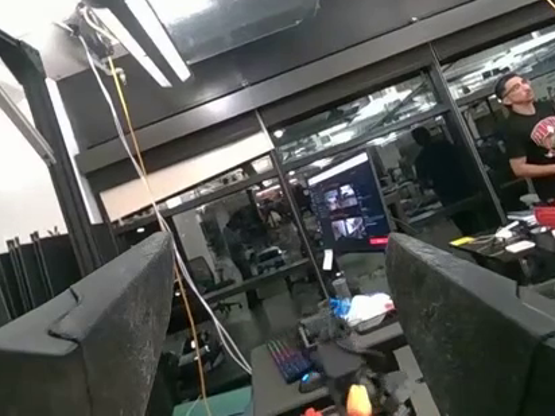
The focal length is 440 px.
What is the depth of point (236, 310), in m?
3.608
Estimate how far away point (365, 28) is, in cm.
363.6
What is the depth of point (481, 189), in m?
3.677
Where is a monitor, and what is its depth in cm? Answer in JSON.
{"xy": [349, 208], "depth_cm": 147.2}
